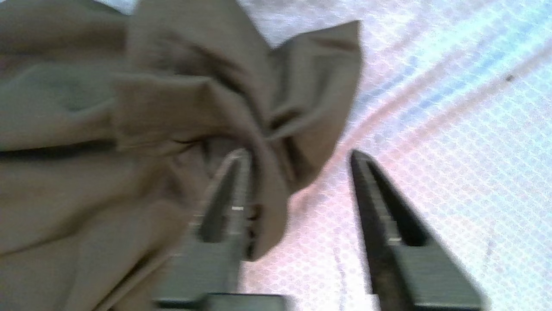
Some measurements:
Along the optical axis, the surface at 293,290 is offset behind the surface at 66,22 by 11 cm.
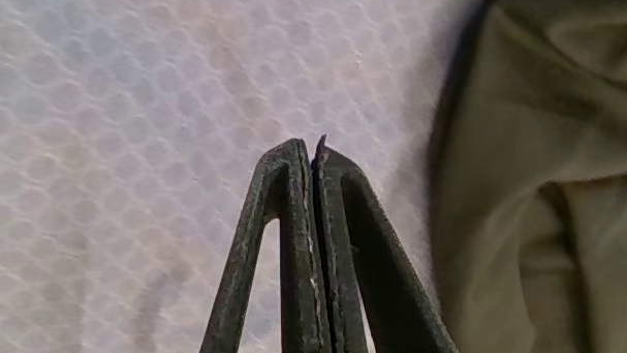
Along the optical axis, the surface at 319,94 is offset behind the surface at 142,95 by 3 cm.
